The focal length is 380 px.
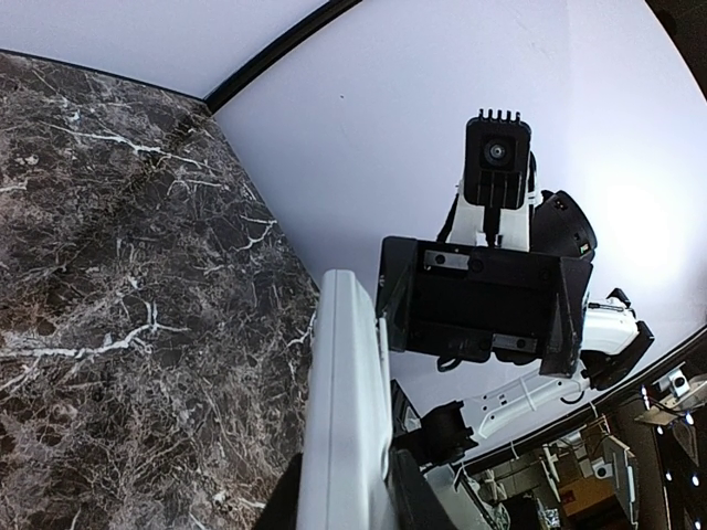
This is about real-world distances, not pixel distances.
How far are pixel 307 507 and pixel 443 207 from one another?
686mm

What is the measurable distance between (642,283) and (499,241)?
0.653 meters

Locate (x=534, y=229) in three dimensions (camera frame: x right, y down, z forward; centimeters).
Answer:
(14.5, -2.8, 26.4)

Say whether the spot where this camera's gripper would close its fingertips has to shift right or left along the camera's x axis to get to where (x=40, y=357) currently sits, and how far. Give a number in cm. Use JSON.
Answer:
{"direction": "left", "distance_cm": 22.5}

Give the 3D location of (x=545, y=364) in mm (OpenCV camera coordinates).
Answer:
(106, 52, 177)

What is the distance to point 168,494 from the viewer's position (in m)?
0.242

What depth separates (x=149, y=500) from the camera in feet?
0.736

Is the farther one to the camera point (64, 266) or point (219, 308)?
point (219, 308)

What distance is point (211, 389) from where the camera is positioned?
0.352 meters

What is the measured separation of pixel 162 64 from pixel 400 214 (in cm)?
52.5

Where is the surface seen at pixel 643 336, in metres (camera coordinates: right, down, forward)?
(0.379, 0.089, 0.371)

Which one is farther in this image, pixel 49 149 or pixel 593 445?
pixel 593 445

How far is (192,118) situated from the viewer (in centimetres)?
61.4

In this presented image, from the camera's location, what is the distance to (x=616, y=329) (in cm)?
36.3

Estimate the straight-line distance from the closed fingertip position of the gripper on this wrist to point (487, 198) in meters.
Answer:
0.158

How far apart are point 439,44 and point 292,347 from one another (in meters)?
0.617

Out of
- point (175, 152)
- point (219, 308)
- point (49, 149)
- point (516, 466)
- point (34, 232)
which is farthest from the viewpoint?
point (516, 466)

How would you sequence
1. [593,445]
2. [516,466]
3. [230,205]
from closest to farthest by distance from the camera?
[230,205], [593,445], [516,466]

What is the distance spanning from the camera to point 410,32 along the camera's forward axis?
0.649 m

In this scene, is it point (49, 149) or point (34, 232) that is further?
point (49, 149)

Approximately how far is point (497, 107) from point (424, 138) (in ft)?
0.514

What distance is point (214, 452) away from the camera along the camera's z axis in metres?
0.309

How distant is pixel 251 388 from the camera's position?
406 millimetres

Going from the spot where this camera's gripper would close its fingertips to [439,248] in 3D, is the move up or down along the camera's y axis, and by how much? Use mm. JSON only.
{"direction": "up", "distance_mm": 64}

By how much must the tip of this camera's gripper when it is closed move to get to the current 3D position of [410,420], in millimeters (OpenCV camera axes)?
(135, 265, 643)

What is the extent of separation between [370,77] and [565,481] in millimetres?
4515

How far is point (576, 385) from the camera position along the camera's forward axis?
1.442ft
